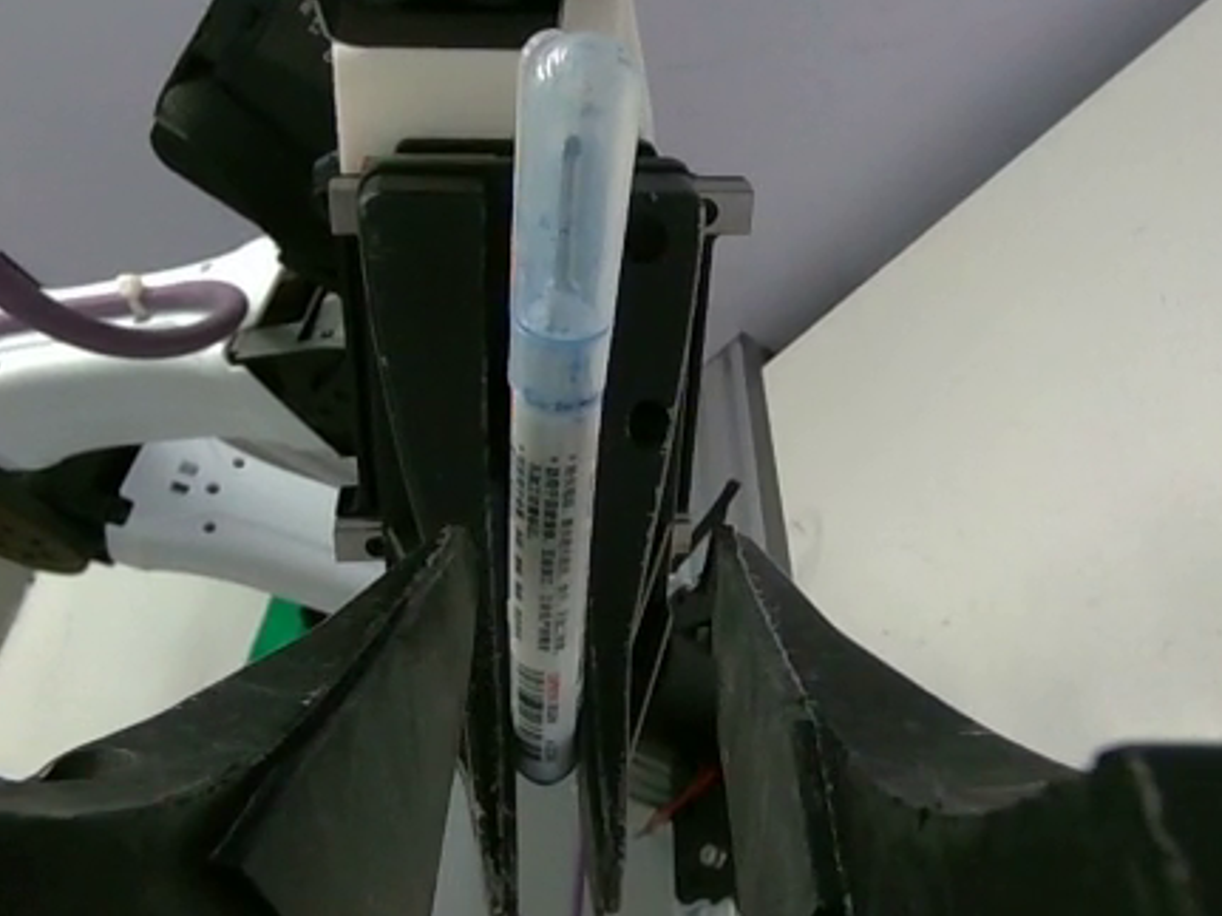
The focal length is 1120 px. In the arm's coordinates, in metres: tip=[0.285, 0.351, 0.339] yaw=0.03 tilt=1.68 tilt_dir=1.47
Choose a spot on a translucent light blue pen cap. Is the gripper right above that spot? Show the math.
Translucent light blue pen cap: at (579, 80)
Where the gripper would land: (589, 555)
Gap right in the image ≈ 0.047 m
Gap up in the image ≈ 0.006 m
Image right, in the arm's axes = (cos(yaw), sin(yaw)) = (cos(0.03), sin(0.03)) = (1.000, 0.030)
Image up, in the arm's axes = (-sin(yaw), cos(yaw)) = (-0.030, 1.000)
Move = gap right × image right + gap up × image up = 0.047 × (1.000, 0.030) + 0.006 × (-0.030, 1.000) = (0.047, 0.007) m
Goal = tip + move = (0.285, 0.351) + (0.047, 0.007) = (0.332, 0.358) m
Length of the move = √(0.047² + 0.007²) = 0.048 m
Lined up (within 0.02 m)? 0.048 ≥ 0.02, so no
